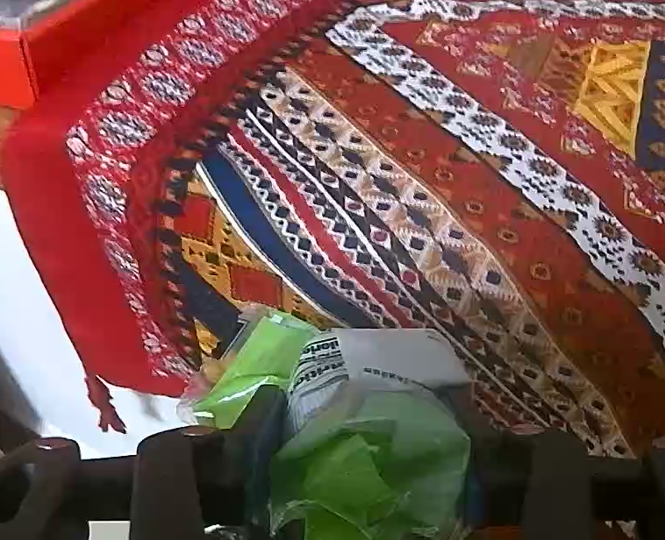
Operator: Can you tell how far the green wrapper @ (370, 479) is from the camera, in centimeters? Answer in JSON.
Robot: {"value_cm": 11.7}
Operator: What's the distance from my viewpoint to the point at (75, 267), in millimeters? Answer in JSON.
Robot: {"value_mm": 364}
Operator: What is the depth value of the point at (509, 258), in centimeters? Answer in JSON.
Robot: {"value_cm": 26.5}
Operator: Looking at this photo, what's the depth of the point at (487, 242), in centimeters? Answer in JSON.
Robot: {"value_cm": 27.1}
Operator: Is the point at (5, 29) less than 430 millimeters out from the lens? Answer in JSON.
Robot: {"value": true}
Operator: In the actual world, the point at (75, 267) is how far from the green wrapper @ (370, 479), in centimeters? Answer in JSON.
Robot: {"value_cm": 29.5}
